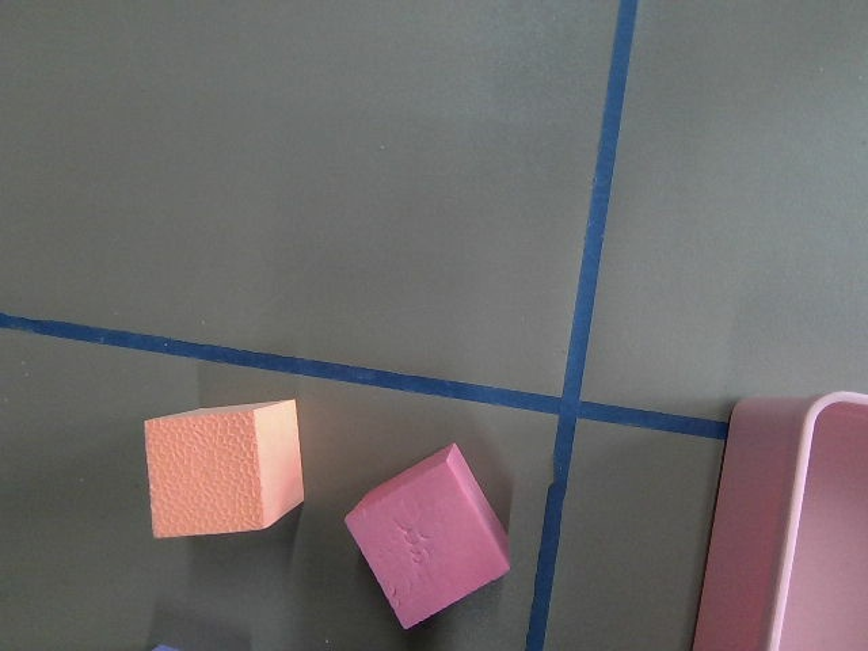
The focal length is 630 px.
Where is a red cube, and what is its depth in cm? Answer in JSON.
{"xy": [427, 533], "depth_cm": 30.8}
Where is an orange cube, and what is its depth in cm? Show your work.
Position in the image: (225, 467)
Edges: (148, 477), (301, 462)
Apparent size = sqrt((301 - 148)^2 + (477 - 462)^2) = 154 px
Real size ≈ 8.2 cm
Distance = focal length * real size / apparent size = 630 * 8.2 / 154 = 33.5 cm
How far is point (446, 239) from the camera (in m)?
0.369
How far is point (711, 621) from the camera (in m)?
0.324
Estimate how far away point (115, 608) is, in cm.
38.4
